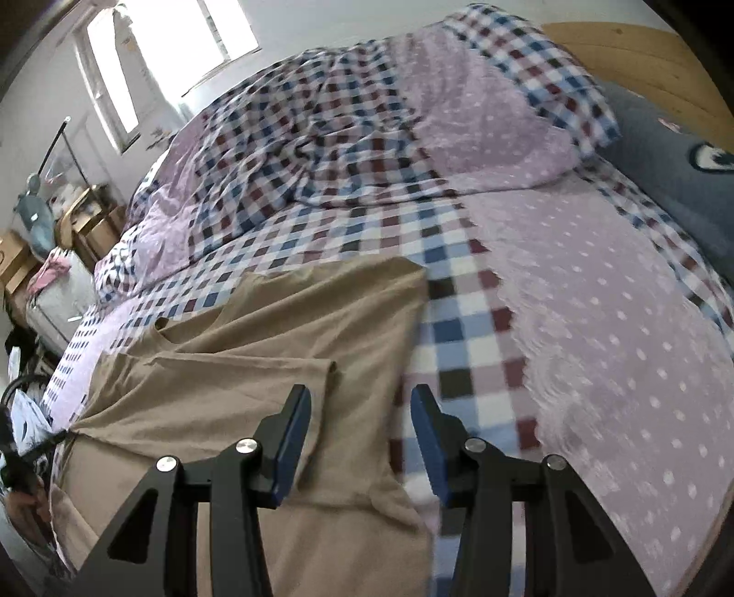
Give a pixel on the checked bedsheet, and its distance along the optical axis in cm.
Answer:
(459, 331), 21.7 cm

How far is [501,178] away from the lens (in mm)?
360

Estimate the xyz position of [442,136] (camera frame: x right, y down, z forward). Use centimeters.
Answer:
(14.4, -32.6, 41.4)

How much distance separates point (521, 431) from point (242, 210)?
56.4 centimetres

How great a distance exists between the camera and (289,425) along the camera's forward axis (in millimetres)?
88

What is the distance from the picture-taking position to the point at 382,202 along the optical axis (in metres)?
0.404

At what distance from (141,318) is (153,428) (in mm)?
335

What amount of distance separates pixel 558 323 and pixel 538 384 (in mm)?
59

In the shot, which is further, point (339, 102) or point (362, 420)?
point (339, 102)

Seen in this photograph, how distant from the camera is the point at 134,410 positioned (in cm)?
24.7

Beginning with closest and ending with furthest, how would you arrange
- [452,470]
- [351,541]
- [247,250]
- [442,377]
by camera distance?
[452,470]
[351,541]
[442,377]
[247,250]

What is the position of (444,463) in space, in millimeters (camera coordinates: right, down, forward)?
(23, 41, 70)

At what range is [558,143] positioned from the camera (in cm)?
29.4

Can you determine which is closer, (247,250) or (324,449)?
(324,449)

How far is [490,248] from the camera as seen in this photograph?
10.43 inches

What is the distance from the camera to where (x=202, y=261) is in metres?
0.490

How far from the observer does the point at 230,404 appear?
21.6 cm

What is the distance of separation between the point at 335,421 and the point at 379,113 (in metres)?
0.613
